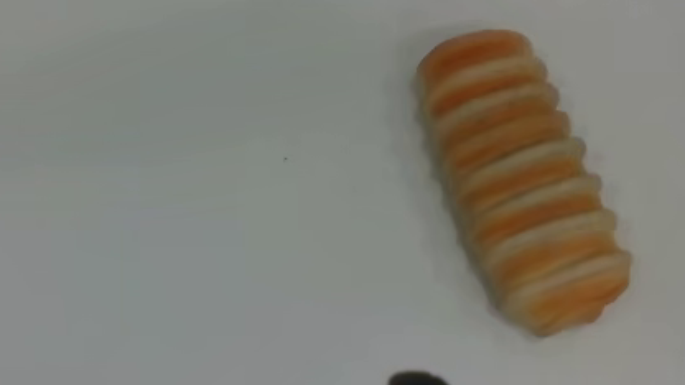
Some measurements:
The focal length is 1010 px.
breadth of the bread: 62 millimeters
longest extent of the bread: 148 millimeters
